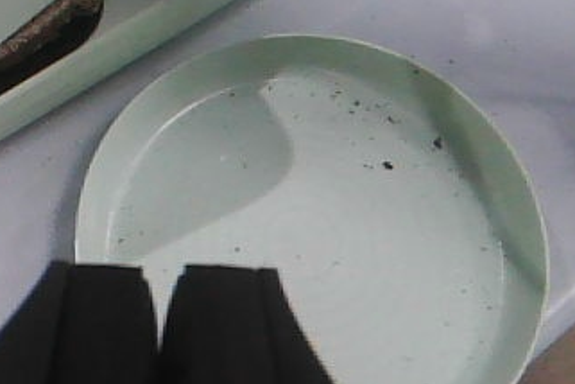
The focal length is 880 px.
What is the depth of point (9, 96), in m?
0.34
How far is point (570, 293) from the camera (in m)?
0.36
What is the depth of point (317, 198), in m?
0.38
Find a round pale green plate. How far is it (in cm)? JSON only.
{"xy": [495, 277], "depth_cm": 35.5}
